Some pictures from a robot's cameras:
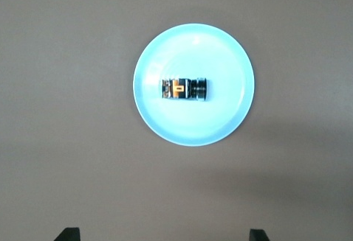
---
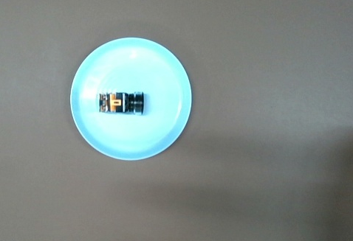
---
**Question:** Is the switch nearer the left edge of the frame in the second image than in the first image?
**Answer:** yes

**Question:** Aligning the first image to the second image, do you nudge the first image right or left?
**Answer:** left

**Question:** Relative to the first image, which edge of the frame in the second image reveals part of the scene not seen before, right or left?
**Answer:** right

